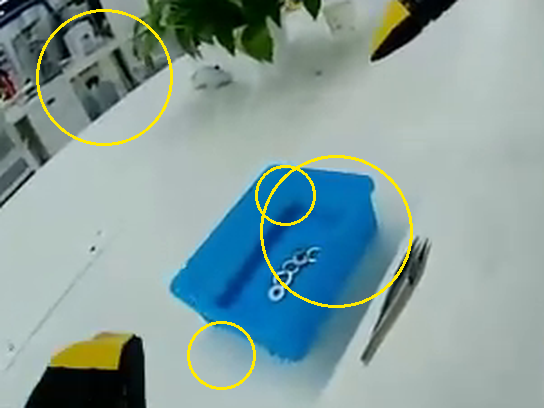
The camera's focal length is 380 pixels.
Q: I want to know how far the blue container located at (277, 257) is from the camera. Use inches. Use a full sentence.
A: Along the camera's viewing axis, the blue container located at (277, 257) is 14.5 inches out.
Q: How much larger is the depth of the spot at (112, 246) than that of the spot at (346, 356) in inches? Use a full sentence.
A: The depth of the spot at (112, 246) exceeds that of the spot at (346, 356) by 9.1 inches.
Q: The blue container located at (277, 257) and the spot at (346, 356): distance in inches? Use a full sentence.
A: The vector from the blue container located at (277, 257) to the spot at (346, 356) has a length of 5.1 inches.
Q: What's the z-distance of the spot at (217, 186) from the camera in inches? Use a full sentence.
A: The distance from the camera to the spot at (217, 186) comes out to 20.2 inches.
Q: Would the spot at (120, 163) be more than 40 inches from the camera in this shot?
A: No.
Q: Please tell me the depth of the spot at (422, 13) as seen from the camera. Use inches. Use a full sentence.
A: In camera coordinates, the spot at (422, 13) has a depth of 9.3 inches.
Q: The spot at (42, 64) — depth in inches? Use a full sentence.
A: The spot at (42, 64) has a depth from the camera of 108.9 inches.
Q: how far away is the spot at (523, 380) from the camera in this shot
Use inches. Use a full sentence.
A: Looking through the camera, the spot at (523, 380) is about 7.6 inches away.
